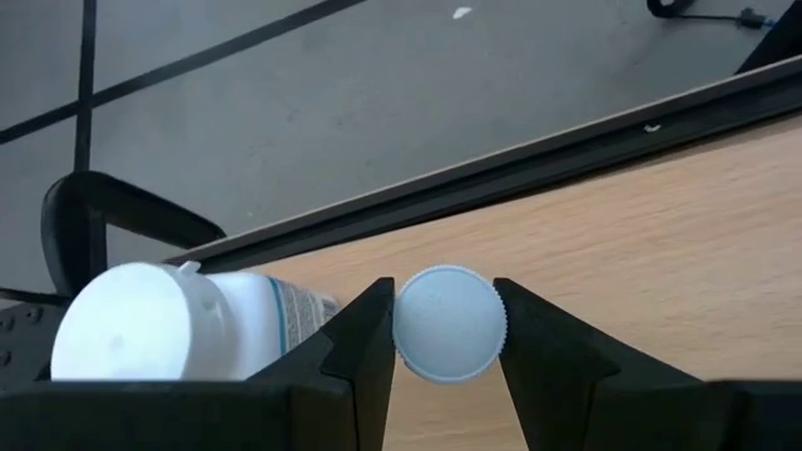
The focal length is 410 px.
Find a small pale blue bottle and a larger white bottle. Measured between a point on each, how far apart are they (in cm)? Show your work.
Small pale blue bottle: at (447, 322), depth ≈ 9.0 cm
Larger white bottle: at (164, 328), depth ≈ 8.8 cm
Offset across the image ≈ 6.2 cm
Depth offset = 9.0 − 8.8 = 0.2 cm
Distance = √(offset across the image² + depth offset²) = √(6.2² + 0.2²) = 6.2 cm
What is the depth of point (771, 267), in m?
0.134
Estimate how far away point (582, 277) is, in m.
0.147
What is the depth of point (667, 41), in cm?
107.1
